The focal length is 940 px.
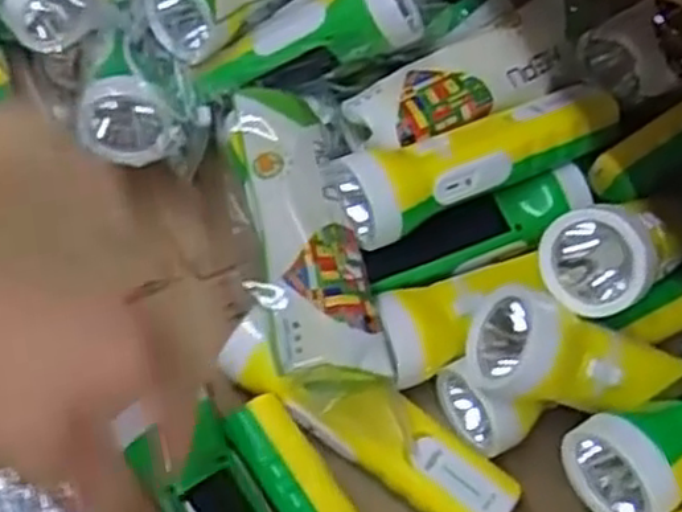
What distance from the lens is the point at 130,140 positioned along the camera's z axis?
533 mm

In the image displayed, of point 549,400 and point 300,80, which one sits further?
point 300,80

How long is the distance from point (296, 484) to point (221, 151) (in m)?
0.187

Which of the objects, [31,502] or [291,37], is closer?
[31,502]

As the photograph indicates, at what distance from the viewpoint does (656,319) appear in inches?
20.16

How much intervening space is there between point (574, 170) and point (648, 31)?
9.0cm

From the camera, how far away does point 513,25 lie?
0.548 meters

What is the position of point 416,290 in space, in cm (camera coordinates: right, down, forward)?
(4.1, 1.9, 51.2)

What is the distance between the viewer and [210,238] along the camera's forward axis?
1.811 ft

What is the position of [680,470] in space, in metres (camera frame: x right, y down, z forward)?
(0.150, 0.095, 0.422)

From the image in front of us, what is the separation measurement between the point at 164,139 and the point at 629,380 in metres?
0.276

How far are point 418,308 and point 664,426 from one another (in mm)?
137

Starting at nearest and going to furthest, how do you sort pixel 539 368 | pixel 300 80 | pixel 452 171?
pixel 539 368
pixel 452 171
pixel 300 80

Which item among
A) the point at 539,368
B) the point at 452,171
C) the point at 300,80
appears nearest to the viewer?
the point at 539,368

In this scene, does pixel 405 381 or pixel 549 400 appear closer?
pixel 549 400

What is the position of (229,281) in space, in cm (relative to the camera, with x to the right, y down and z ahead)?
(-6.5, 1.5, 54.5)

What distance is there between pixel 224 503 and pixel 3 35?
1.081ft

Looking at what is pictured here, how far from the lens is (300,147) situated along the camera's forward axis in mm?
488

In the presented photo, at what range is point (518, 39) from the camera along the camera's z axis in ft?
1.796

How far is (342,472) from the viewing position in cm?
49.4

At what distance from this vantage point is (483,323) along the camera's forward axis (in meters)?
0.469

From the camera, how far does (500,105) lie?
54.1 cm

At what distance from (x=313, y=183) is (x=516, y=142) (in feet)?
0.370
